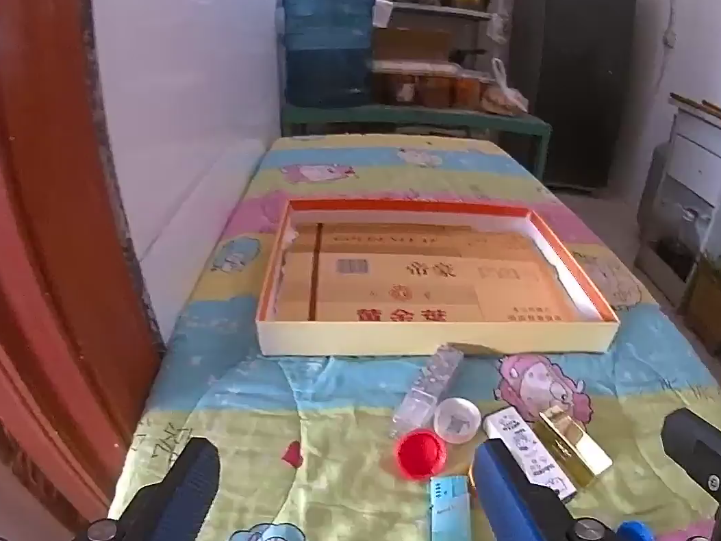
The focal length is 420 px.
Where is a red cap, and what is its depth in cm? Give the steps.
Position in the image: (420, 450)
Endpoints: (398, 466), (444, 443)
Size in the image = √((444 − 398)² + (466 − 443)²) = 51 px
Real size ≈ 3.1 cm
Depth = focal length × real size ÷ size in the image = 420 × 3.1 ÷ 51 = 25.5 cm
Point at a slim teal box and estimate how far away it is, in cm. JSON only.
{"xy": [450, 503], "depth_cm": 21.9}
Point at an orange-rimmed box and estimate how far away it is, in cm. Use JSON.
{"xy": [541, 336], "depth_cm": 31.3}
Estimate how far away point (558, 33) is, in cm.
153.9
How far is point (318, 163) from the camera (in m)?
0.687
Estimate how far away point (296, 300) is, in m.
0.370
